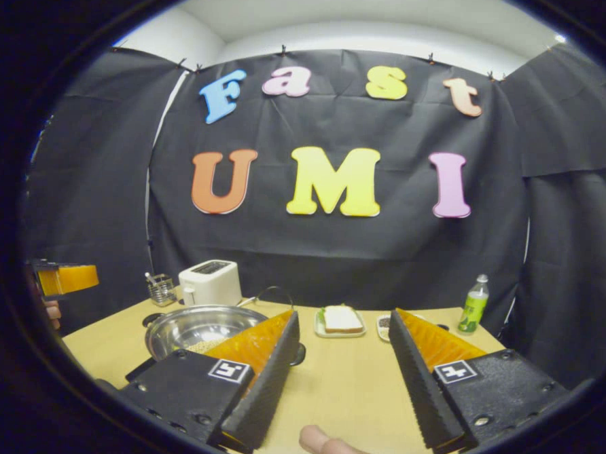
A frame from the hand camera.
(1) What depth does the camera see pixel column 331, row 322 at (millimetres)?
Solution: 572 millimetres.
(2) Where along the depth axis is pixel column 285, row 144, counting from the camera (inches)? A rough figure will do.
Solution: 35 inches.
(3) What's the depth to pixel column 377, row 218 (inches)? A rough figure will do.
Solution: 32 inches.
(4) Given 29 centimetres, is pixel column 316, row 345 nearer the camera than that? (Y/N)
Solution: N.
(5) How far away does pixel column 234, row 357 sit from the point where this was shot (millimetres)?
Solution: 85 millimetres.
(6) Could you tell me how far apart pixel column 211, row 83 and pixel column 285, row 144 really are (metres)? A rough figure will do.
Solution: 0.69 metres.
